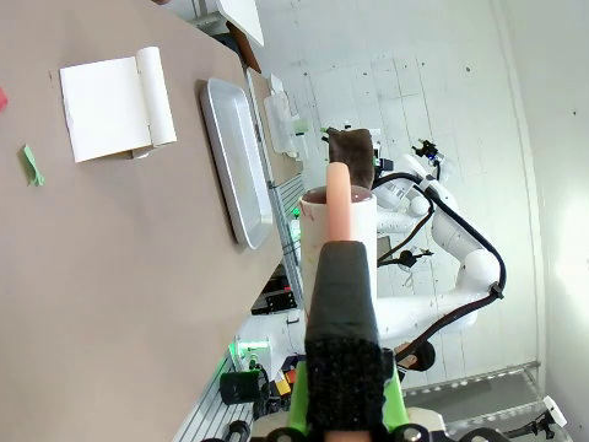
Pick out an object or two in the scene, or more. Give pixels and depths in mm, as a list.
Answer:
- white roller (156, 97): 444 mm

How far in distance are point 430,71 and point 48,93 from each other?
378.8 cm

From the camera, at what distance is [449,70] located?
3.641m

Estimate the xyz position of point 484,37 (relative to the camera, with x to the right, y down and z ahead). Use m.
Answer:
(1.673, -1.660, 3.513)

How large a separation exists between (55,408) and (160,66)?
13.76 inches

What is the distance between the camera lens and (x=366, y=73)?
12.394ft

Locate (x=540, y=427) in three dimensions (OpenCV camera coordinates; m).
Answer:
(0.446, 0.373, 0.662)

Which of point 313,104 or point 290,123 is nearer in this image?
point 290,123

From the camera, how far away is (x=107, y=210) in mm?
462

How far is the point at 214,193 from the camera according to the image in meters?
0.821

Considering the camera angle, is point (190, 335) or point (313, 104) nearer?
point (190, 335)

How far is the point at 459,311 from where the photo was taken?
1030 mm

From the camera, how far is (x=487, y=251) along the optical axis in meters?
1.081

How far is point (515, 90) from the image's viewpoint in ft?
11.533

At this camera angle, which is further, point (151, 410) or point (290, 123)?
point (290, 123)

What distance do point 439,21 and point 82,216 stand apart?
3.917 m

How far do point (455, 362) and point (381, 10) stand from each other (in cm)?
343.8

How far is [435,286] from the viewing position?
12.861ft
